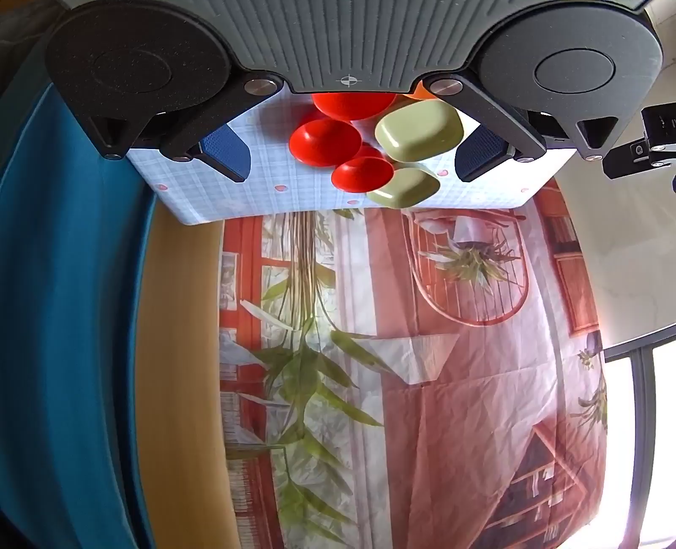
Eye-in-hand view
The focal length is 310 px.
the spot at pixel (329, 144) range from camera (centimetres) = 52
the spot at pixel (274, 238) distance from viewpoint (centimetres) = 81
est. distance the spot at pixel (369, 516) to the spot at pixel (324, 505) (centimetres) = 12
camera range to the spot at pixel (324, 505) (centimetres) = 59
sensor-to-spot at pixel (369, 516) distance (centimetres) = 59
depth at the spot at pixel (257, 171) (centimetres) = 59
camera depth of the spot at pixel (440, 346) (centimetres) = 78
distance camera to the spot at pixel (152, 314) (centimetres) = 71
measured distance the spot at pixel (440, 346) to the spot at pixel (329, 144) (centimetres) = 57
